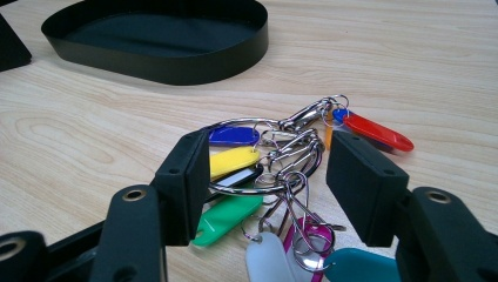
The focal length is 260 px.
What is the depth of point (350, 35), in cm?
28.9
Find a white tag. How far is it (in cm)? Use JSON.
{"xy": [268, 269], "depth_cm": 11.8}
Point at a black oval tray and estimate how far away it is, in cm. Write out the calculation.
Position in the image: (170, 42)
Opposite edges: (51, 42), (267, 42)
Size in pixels = 267 - 51 = 216 px
Actual size ~ 24.4 cm
Distance = focal length * actual size / size in pixels = 260 * 24.4 / 216 = 29.4 cm
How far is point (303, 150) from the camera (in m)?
0.166
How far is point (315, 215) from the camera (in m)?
0.114
